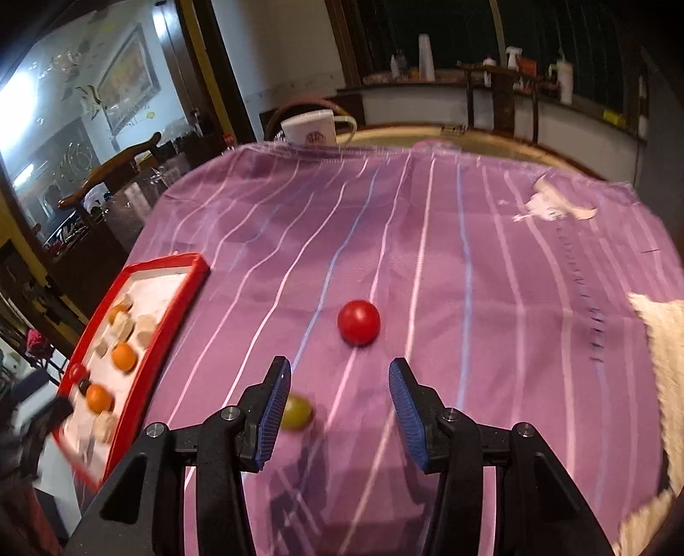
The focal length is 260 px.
Checking the point at (431, 83) against the point at (202, 437), the one with less depth is the point at (202, 437).
The difference in camera distance, the point at (195, 318) minus the point at (532, 433), is 7.5 inches.
Along the camera's viewing axis, the point at (336, 148) is 17.1 inches out.
From the viewpoint of this photo, the point at (429, 366) is 6.7 inches away.
